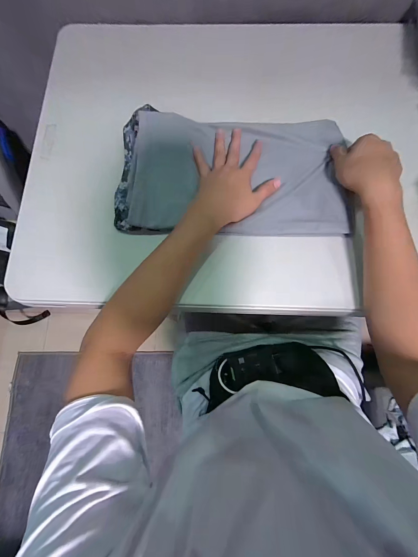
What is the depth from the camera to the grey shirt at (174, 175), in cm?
41.4
